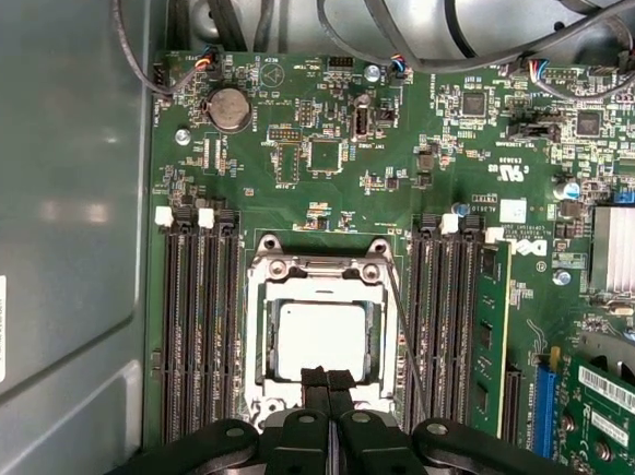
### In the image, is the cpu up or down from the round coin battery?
Down

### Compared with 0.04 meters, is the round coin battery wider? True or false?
False

